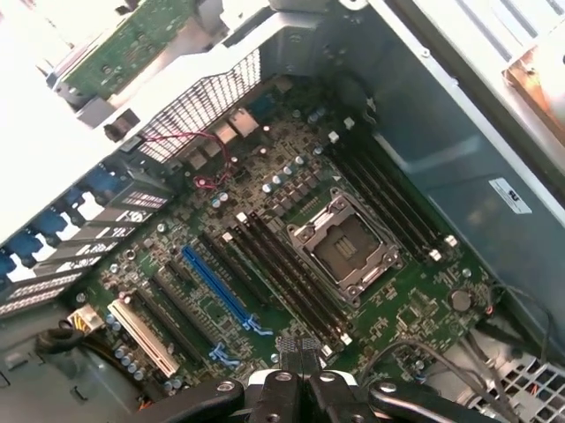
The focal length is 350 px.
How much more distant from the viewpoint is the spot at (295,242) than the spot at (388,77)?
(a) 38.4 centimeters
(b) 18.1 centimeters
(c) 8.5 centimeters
c
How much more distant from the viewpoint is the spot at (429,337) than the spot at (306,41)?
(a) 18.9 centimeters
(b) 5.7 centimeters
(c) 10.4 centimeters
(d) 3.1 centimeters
c
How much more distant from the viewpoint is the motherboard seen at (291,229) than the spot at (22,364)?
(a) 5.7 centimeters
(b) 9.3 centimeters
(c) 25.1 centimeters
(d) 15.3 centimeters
b
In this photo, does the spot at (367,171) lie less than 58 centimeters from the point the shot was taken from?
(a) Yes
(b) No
a
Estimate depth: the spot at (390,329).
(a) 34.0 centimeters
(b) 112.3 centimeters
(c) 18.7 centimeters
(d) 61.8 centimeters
a
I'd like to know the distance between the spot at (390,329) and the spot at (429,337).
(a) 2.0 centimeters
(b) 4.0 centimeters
b
